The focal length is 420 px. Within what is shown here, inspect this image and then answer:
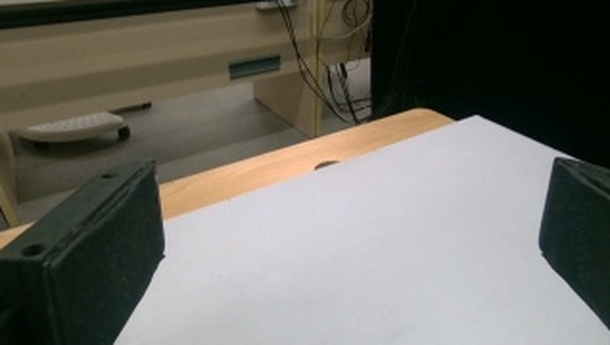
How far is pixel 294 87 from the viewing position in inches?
73.70

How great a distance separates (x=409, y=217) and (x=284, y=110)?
1652 millimetres

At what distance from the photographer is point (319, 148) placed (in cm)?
57.3

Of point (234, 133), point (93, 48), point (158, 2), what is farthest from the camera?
point (234, 133)

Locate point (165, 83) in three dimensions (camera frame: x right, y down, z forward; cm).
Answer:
(-48.3, -31.1, 142.6)

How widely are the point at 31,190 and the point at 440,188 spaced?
1568 mm

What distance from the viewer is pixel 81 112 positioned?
1321 mm

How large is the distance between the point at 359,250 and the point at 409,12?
1230mm

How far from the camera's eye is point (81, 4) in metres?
0.89

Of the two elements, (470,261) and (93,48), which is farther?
(93,48)

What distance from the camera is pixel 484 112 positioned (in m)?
1.56

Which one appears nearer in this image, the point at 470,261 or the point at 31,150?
the point at 470,261

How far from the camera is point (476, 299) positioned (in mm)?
330

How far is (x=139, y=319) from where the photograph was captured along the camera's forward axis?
1.024 ft

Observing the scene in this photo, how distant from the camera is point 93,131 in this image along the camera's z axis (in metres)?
1.73

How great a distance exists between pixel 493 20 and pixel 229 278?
1.41 m

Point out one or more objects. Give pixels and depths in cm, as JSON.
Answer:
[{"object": "wooden desk", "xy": [137, 56], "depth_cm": 132.1}]

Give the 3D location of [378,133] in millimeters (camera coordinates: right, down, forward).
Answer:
(109, -58, 611)
